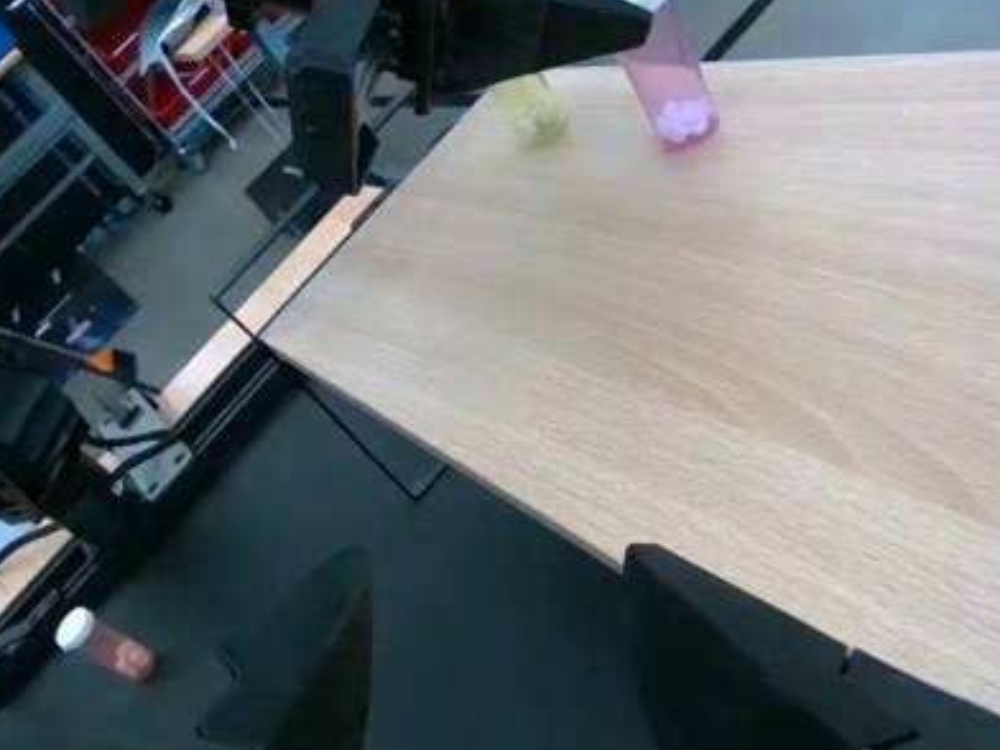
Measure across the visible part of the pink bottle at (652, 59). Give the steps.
Real size ≈ 2.1 cm
Endpoints: (627, 69), (689, 47)
Size in the image = √((689 − 627)² + (69 − 47)²) = 66 px
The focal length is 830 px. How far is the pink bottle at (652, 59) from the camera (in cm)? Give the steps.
Depth = focal length × real size / size in the image = 830 × 2.1 / 66 = 26.4 cm
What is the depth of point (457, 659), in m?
0.407
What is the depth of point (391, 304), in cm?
35.6
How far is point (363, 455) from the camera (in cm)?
55.3
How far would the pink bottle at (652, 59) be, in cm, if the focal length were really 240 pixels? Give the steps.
Depth = focal length × real size / size in the image = 240 × 2.1 / 66 = 7.6 cm
